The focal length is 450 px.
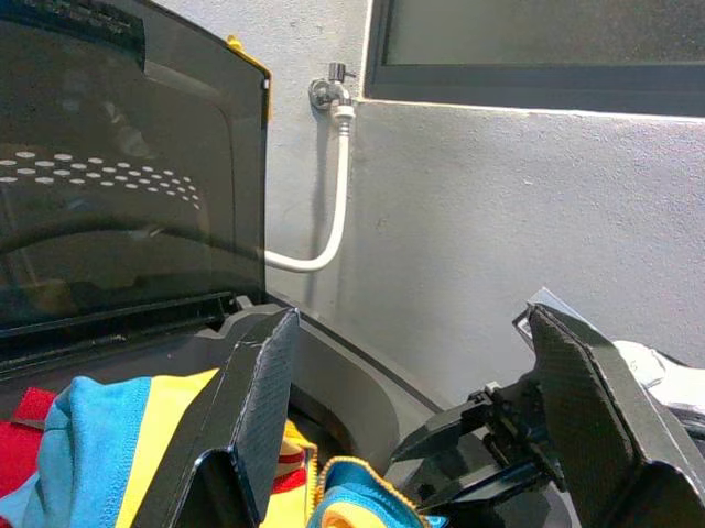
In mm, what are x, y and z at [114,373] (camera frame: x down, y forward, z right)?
(110, 430, -236)

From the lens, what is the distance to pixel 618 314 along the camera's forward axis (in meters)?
0.610

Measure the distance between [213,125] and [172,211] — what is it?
0.332ft

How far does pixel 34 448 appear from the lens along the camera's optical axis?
333mm

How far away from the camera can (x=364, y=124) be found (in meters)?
0.876

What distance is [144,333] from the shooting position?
463 millimetres

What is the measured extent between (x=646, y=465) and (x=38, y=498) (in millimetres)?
315

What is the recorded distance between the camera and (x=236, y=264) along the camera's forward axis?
1.763ft

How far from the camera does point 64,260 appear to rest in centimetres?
40.8

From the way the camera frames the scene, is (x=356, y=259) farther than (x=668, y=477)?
Yes

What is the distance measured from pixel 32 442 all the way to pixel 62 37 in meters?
0.320

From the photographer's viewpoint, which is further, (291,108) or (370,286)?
(370,286)

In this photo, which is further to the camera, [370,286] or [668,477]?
[370,286]

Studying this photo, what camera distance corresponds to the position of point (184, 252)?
49.1cm

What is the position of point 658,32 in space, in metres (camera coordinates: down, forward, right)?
(-0.294, 0.571, 0.388)

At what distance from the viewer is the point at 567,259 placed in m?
0.646

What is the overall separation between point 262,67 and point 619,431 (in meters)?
0.517
